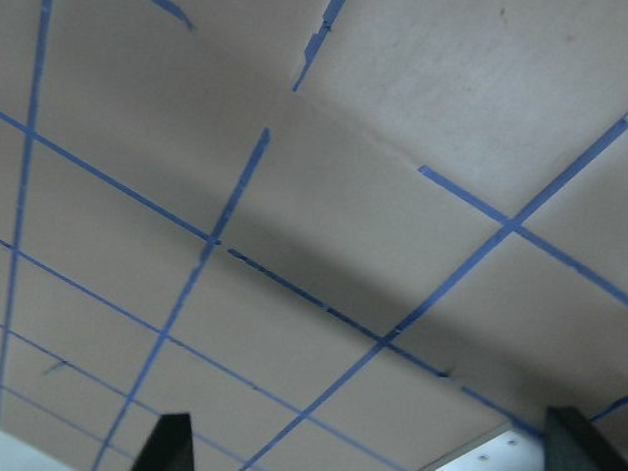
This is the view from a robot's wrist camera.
(1) Out of the point at x=96, y=447 and the point at x=496, y=20, which is closer in?
Solution: The point at x=496, y=20
(2) Out of the point at x=547, y=106 and the point at x=552, y=281, which is closer in?
Solution: The point at x=547, y=106
(3) Out of the point at x=146, y=71 and the point at x=611, y=134, which is closer in?
Solution: The point at x=611, y=134
(4) Tell me the distance from the camera to the point at x=582, y=113.
Solution: About 45.6 cm
(5) How far is the point at x=496, y=20 to the point at x=552, y=281?
Solution: About 27.4 cm
